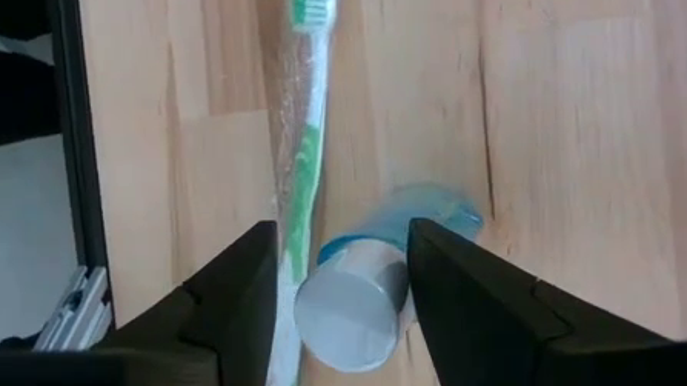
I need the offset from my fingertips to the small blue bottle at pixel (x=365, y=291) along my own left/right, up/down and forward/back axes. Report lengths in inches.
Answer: 0.1 right, 0.2 down, 0.4 back
